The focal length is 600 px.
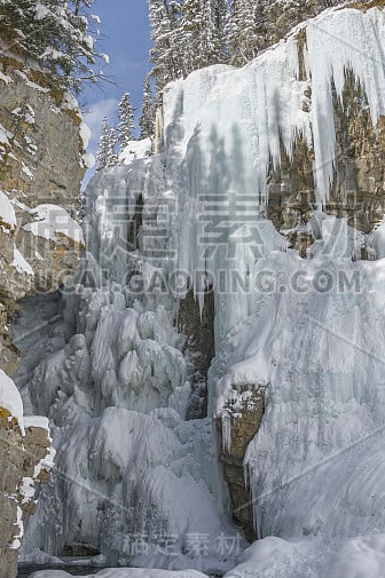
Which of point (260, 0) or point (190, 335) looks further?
point (260, 0)

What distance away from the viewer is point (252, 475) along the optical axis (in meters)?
12.2

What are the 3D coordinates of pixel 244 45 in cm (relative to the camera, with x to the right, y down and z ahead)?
(195, -911, 2178)

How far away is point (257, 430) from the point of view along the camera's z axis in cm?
1251

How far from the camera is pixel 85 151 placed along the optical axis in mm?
11282

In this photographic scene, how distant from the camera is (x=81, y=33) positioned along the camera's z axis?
36.0 ft

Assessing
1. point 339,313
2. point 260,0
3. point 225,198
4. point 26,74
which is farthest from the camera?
point 260,0

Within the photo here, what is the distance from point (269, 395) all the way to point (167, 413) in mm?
3220

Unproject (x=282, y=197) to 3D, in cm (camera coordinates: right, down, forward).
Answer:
(225, -230, 1490)

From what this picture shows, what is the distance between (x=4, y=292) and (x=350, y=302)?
24.0ft

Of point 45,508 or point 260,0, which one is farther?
point 260,0

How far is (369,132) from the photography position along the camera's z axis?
14.0 meters

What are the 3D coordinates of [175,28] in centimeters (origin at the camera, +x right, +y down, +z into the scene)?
(-72, -1136, 2526)

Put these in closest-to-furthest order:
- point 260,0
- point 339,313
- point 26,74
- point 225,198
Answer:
point 26,74
point 339,313
point 225,198
point 260,0

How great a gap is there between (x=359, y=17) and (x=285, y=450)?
1024cm

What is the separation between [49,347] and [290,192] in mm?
8475

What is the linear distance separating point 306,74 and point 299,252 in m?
4.61

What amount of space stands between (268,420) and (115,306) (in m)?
5.74

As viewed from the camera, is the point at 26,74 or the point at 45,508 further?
the point at 45,508

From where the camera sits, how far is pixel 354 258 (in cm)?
1375

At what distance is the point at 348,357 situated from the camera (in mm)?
12180

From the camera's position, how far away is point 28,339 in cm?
1868

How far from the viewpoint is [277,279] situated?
1415 cm
